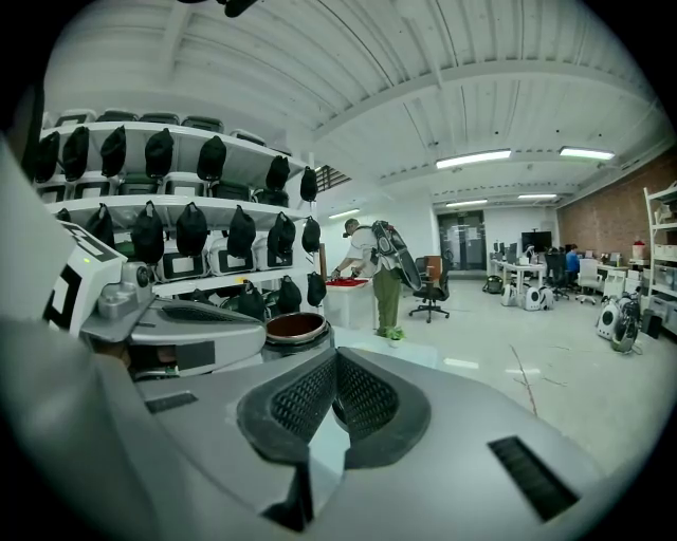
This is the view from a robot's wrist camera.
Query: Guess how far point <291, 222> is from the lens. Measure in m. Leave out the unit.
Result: 0.98
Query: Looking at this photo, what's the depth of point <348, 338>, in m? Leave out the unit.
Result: 0.80
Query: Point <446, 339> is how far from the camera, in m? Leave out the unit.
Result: 1.70
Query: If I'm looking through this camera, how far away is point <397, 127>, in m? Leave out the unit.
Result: 1.75
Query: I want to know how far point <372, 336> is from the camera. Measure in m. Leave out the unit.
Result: 0.80
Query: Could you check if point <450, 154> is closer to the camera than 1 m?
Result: no
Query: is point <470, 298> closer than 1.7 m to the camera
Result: no
